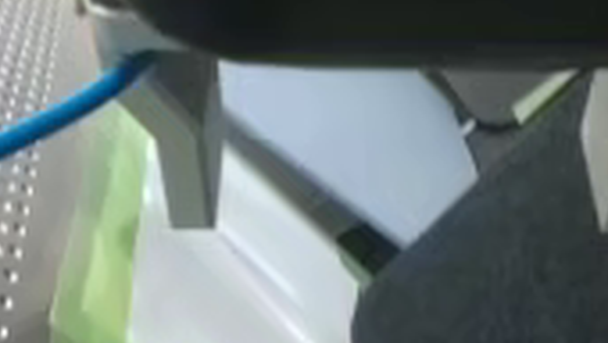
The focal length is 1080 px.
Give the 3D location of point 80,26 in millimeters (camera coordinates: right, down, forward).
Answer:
(-165, -107, 806)

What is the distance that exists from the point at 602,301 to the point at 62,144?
42.2 centimetres

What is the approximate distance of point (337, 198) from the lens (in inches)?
38.99

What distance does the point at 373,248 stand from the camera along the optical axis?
1.011 meters

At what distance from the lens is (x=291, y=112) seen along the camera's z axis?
1.047 metres

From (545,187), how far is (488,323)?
4.67 inches

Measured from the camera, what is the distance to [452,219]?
2.938 ft

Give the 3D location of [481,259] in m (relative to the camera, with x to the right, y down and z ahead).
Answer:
(0.140, 0.069, 0.857)

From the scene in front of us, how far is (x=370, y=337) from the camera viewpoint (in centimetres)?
87.3

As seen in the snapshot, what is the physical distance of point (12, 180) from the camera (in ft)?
1.694

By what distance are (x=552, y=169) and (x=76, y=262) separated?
470 mm

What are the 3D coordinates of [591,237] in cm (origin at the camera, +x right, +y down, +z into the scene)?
(21.9, 5.0, 82.3)

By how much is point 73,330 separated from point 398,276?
0.464 m

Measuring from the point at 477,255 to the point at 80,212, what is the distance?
0.399 m

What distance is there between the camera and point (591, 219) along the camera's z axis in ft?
2.716

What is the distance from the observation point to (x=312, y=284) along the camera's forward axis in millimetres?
849

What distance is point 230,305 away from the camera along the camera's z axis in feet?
2.164
